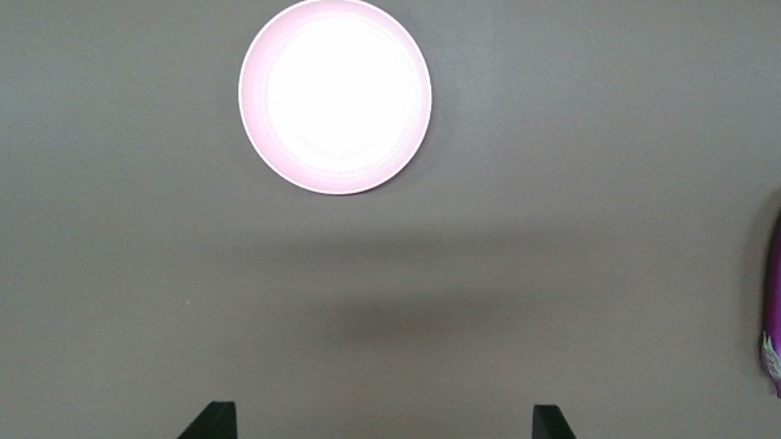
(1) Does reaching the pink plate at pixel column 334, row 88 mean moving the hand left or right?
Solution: From what I can see, left.
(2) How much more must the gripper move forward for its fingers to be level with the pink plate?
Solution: Looks like 37.9 cm.
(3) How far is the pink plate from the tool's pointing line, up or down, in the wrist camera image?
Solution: 17.2 cm up in the tool frame.
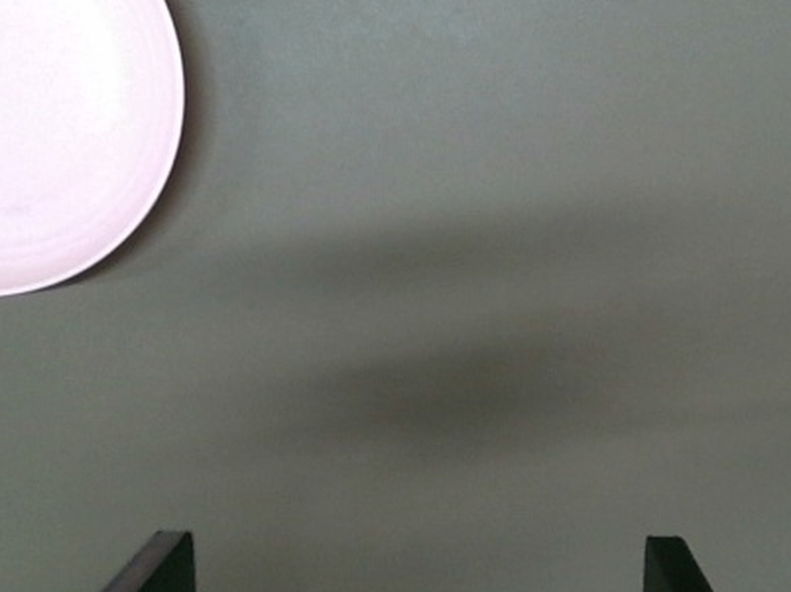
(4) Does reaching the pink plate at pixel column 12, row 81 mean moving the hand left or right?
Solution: From what I can see, left.
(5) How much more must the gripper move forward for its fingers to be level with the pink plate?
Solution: Looks like 19.7 cm.
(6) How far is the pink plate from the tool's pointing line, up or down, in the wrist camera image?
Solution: 12.9 cm up in the tool frame.
